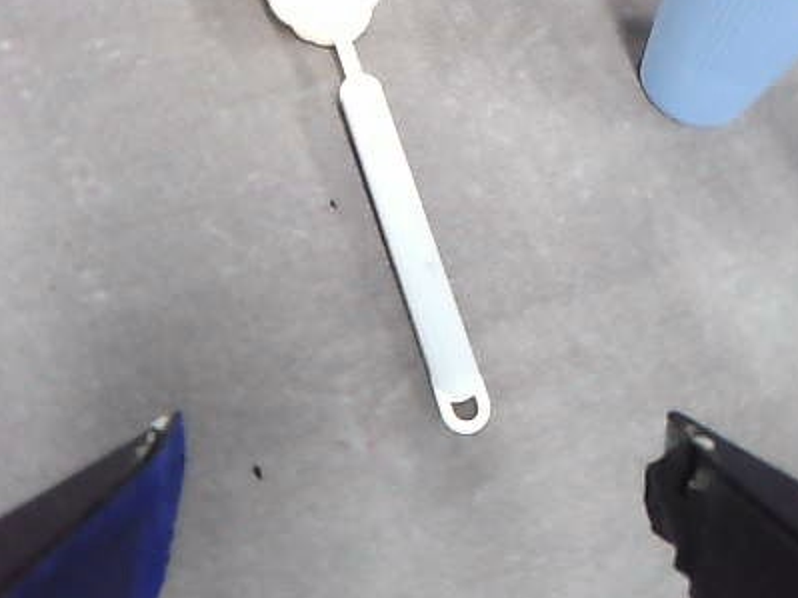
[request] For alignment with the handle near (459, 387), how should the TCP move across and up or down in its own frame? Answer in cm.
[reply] right 1.4 centimeters; down 9.9 centimeters
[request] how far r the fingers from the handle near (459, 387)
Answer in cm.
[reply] 22.7 centimeters
